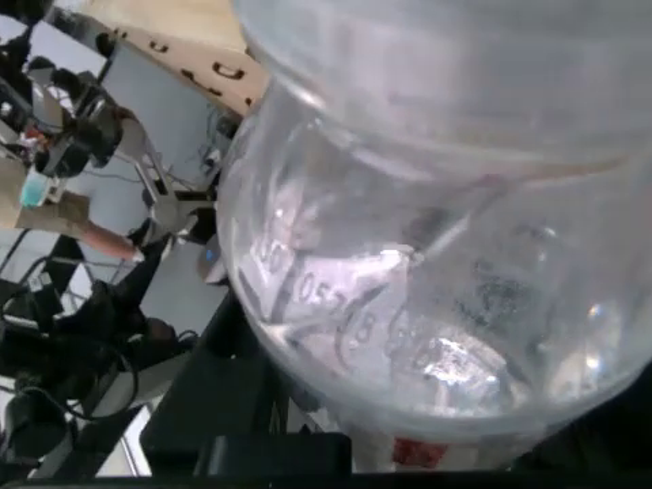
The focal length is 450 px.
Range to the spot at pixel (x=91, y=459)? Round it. 67 centimetres
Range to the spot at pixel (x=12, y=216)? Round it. 220 centimetres
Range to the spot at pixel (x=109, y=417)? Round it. 66 centimetres
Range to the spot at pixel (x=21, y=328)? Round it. 59 centimetres
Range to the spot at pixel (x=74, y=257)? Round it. 256 centimetres
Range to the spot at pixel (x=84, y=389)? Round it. 64 centimetres
